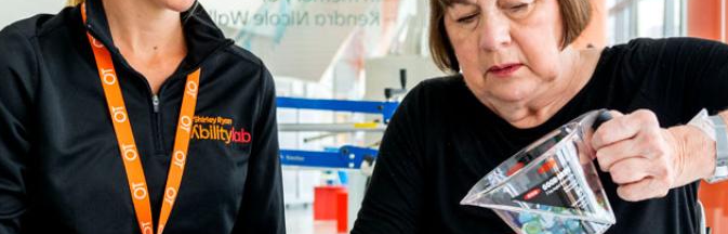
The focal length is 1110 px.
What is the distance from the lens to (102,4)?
63.9 inches

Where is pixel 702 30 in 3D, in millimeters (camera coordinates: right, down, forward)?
(1534, -389, 4904)

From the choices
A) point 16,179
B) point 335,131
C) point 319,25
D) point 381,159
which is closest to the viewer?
point 16,179

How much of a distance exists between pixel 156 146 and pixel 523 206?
2.21 feet

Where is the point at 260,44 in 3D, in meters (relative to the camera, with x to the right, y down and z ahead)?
(-0.48, -0.34, 5.26)

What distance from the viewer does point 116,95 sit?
1.56 m

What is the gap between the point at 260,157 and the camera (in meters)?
1.71

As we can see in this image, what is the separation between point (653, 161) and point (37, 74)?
0.83 metres

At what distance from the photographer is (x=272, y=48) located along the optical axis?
5254 mm

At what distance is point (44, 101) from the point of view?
1517 millimetres

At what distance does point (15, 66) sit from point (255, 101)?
35 centimetres

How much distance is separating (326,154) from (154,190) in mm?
2736

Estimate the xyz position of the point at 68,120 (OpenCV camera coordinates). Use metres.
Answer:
(-0.39, 0.00, 1.54)

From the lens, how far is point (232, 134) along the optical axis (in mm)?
1635

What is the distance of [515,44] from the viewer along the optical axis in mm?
1610

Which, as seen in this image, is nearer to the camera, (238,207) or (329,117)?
(238,207)

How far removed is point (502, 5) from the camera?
1613 millimetres

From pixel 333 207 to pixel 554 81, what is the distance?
3.87 metres

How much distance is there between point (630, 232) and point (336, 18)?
3.69 m

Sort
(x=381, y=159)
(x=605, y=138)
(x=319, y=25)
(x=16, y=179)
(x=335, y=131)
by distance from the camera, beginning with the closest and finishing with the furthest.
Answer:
(x=605, y=138) < (x=16, y=179) < (x=381, y=159) < (x=335, y=131) < (x=319, y=25)

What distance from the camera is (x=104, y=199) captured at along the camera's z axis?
1.53m

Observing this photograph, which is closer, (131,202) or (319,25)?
(131,202)

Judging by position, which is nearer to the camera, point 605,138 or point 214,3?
point 605,138
